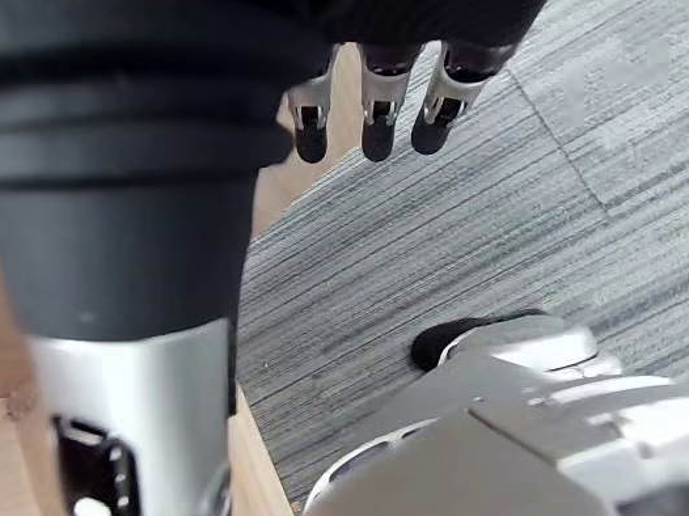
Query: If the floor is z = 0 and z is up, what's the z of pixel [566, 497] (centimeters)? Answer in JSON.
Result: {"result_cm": 51.9}
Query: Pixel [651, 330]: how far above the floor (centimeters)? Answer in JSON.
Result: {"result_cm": 0.0}
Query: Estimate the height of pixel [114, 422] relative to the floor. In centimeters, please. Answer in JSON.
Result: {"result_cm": 56.7}
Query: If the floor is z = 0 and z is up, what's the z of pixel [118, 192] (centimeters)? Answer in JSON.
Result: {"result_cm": 57.6}
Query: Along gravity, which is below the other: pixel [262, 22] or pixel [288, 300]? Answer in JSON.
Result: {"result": "pixel [288, 300]"}
